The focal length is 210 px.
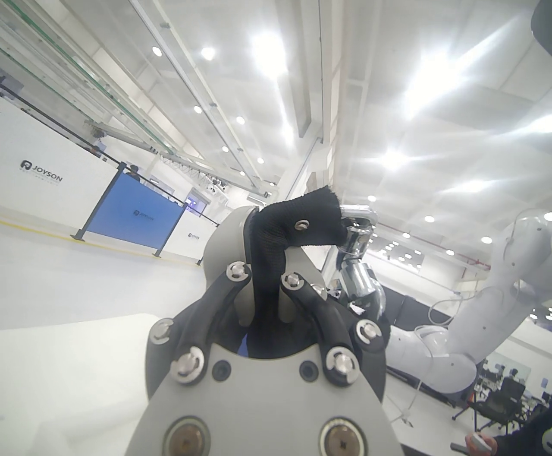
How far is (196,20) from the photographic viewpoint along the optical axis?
14.124 feet

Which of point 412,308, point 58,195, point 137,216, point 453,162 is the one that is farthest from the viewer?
point 453,162

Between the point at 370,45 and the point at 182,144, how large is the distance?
7078 mm

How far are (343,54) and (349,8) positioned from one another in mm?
1113

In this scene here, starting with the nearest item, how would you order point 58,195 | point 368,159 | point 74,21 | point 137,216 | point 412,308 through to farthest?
point 58,195, point 137,216, point 412,308, point 74,21, point 368,159

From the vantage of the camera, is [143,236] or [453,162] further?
[453,162]

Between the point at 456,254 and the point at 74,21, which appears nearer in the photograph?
the point at 74,21

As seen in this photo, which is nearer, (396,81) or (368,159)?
(396,81)

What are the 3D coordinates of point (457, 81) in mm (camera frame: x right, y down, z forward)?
(4891, -3768, 4843)

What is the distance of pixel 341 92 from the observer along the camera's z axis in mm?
6789

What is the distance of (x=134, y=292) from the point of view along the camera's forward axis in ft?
7.364

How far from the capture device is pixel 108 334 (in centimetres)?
48.8

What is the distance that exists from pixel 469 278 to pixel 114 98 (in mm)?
14408

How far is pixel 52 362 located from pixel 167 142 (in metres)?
8.675

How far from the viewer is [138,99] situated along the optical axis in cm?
658.4

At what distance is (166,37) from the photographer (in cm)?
408.7

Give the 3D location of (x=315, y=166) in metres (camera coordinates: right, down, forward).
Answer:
(1.796, -2.309, 7.817)

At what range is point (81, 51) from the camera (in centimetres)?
505.2

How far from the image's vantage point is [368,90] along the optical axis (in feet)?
21.208

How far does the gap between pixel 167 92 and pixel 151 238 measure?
5164 mm

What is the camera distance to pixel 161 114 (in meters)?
7.237

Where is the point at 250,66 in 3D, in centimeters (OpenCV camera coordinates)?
(-47.8, -441.0, 548.1)

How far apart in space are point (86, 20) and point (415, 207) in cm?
1248.9
